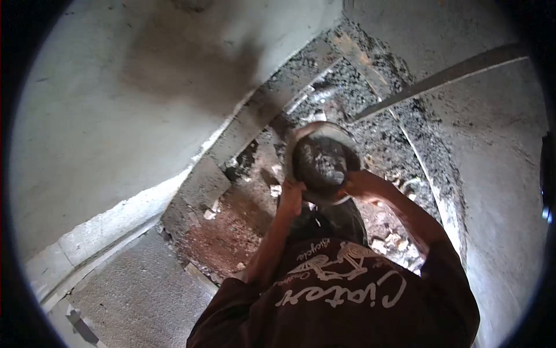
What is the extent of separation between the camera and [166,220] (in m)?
2.092

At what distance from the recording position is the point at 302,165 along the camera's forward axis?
1.875 ft

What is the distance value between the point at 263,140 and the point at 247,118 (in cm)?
21.1

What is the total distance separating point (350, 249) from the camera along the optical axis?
0.327 meters

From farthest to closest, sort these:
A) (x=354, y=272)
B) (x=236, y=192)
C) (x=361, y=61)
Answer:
1. (x=236, y=192)
2. (x=361, y=61)
3. (x=354, y=272)

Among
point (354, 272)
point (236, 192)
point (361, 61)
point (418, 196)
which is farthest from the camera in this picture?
point (236, 192)

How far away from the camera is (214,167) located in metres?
1.544

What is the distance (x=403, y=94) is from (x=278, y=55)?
26.80 inches

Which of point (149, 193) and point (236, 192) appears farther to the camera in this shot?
point (236, 192)

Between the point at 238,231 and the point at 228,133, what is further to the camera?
the point at 238,231

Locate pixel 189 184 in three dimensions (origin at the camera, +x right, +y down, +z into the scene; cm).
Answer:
(-99.5, 7.8, 172.5)

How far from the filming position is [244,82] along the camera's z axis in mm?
917

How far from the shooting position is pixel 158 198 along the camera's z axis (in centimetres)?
142.6

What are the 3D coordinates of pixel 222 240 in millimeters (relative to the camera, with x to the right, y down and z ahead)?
(-628, 668, 1723)

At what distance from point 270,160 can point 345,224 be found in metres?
0.945

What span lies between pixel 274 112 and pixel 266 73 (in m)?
0.300

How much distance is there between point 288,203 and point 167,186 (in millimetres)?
1442

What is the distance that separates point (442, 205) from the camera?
1013 millimetres

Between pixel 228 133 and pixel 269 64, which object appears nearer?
pixel 269 64

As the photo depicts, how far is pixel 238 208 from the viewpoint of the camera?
1.635m

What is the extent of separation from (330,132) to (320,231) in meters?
0.322

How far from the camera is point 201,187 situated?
5.457ft

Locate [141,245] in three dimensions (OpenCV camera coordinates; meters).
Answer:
(-1.967, 0.952, 1.775)
